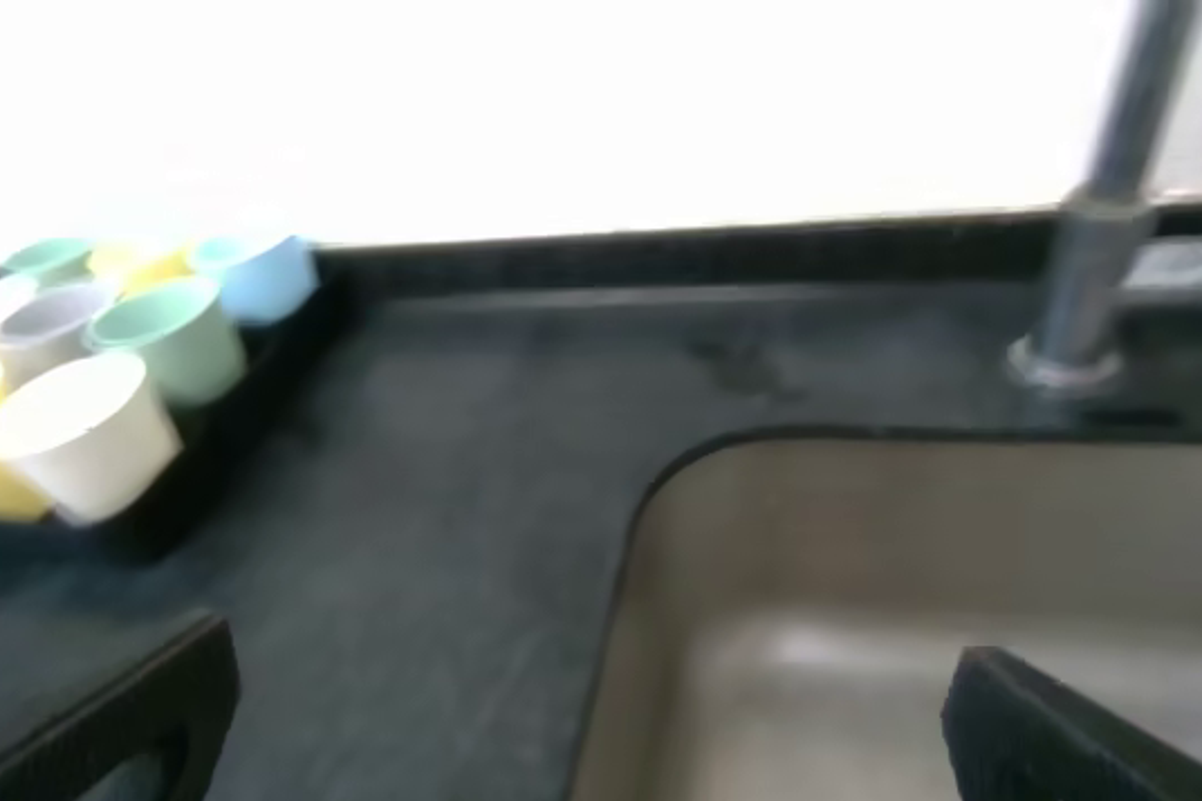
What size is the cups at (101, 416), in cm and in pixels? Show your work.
Actual span ≈ 7.5 cm
Edge pixels: (38, 488), (144, 370)
Span in pixels = √((144 - 38)² + (488 - 370)²) = 159 px
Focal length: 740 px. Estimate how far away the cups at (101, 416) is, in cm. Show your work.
Distance = focal length × actual span / span in pixels = 740 × 7.5 / 159 = 34.9 cm
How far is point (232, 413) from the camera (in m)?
0.43
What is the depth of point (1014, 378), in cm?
38.3
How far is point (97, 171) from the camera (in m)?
0.56
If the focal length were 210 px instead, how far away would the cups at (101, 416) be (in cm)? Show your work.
Distance = focal length × actual span / span in pixels = 210 × 7.5 / 159 = 9.9 cm
